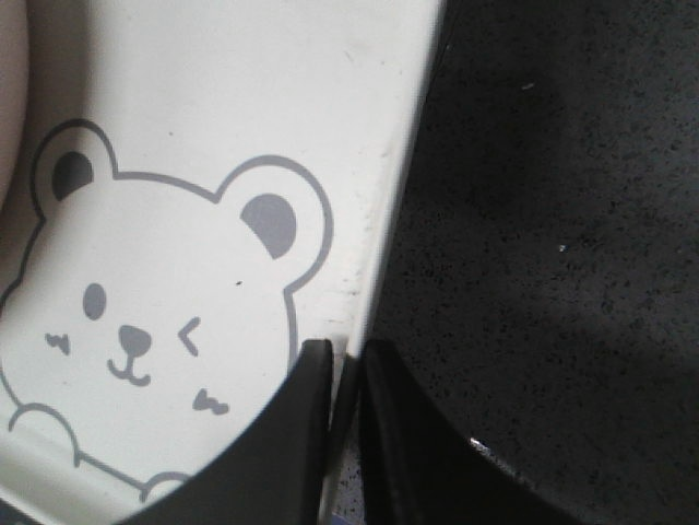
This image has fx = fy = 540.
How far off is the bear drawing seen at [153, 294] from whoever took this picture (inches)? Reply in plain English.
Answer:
Around 5.8 inches.
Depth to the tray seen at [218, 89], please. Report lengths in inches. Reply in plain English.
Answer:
I'd estimate 5.6 inches.
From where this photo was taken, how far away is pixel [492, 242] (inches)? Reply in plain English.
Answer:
Close to 8.5 inches.
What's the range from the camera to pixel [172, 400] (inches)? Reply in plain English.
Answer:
Depth: 5.8 inches.
